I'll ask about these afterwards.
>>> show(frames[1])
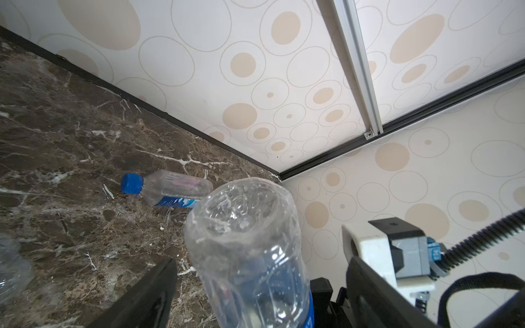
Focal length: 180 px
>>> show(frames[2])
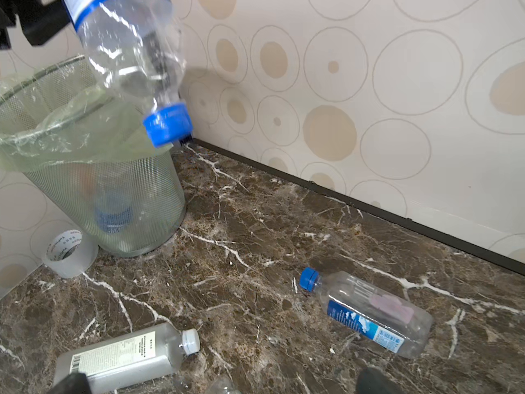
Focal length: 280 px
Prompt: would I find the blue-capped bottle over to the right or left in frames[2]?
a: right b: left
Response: a

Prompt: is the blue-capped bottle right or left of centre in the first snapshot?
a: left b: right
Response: a

